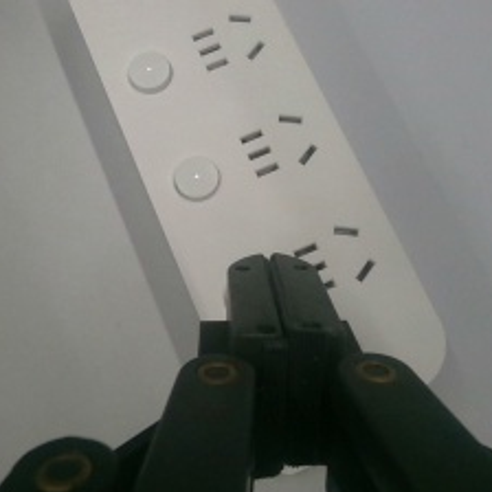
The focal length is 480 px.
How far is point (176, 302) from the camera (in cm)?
18.1
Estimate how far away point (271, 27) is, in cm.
16.7
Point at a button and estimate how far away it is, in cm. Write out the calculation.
Pixel: (194, 176)
Edge pixels: (174, 179), (218, 179)
Span in pixels = 218 - 174 = 44 px
True span ~ 1.4 cm
Distance from the camera = focal length * true span / span in pixels = 480 * 1.4 / 44 = 15.3 cm
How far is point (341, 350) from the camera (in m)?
0.073
